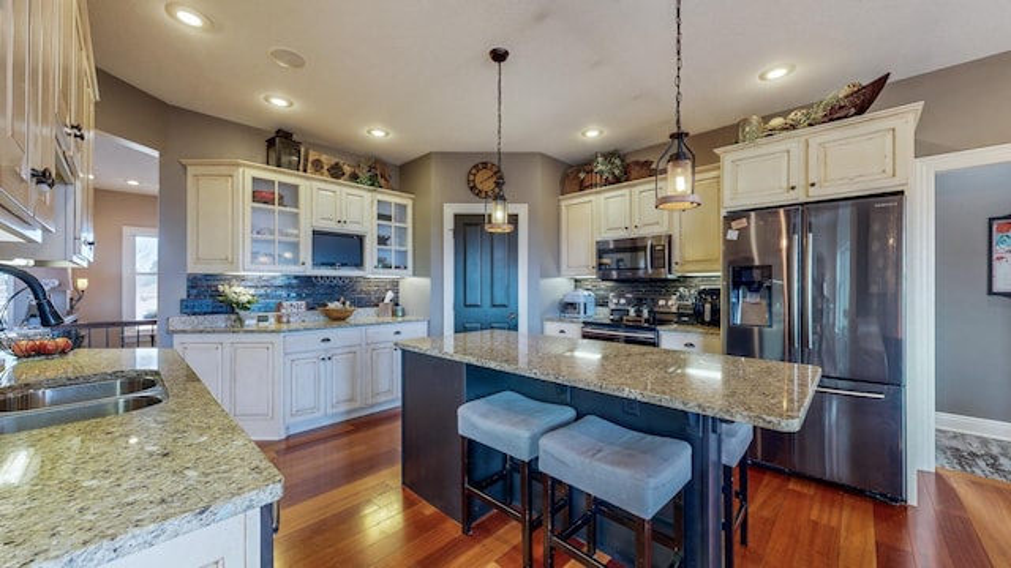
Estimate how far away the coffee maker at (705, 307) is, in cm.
369.3
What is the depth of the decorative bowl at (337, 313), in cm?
384.8
